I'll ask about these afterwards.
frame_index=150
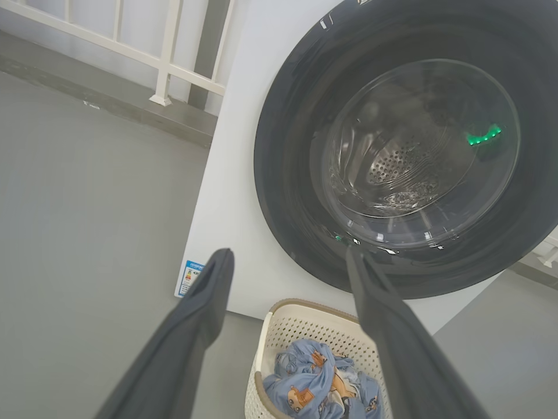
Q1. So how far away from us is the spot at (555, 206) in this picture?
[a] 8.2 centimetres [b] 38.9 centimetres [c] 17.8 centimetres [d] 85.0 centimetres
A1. b

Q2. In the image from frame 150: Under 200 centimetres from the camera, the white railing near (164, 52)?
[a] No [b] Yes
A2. b

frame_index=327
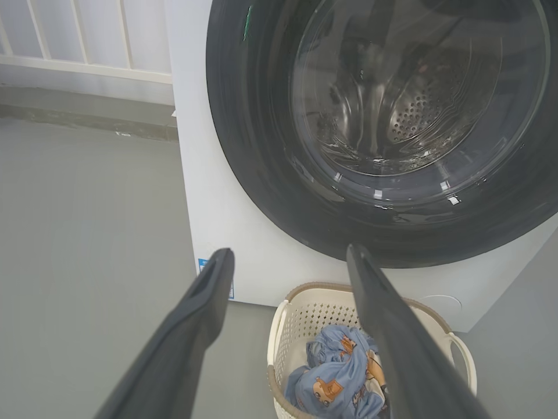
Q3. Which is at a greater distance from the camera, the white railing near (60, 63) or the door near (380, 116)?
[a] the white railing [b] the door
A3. a

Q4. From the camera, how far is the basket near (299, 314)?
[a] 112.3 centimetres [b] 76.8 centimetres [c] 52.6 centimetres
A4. c

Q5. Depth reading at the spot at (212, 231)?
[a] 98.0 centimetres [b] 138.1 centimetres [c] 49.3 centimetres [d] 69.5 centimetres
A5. c

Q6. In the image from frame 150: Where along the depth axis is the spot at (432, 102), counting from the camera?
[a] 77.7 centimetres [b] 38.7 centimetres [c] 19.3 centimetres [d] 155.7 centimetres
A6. b

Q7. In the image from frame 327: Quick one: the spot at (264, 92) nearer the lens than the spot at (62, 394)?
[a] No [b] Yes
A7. b

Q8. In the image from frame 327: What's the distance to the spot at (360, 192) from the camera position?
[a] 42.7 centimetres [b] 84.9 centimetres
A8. a

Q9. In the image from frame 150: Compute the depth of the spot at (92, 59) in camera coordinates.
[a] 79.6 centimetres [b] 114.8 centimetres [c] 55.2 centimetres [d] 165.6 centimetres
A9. b

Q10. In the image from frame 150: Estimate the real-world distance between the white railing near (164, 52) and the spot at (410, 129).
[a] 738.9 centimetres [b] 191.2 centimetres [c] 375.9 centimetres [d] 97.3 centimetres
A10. d

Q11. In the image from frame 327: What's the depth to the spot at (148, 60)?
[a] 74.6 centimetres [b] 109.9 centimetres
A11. b

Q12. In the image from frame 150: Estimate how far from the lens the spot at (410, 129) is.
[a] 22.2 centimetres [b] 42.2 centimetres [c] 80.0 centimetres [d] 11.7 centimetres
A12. b

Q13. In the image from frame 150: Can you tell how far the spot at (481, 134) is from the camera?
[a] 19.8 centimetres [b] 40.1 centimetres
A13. b

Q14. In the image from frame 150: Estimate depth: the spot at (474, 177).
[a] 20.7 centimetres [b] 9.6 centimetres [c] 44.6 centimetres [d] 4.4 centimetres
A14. c

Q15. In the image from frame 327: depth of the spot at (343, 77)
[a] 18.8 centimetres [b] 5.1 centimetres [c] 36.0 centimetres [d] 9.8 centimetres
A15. c

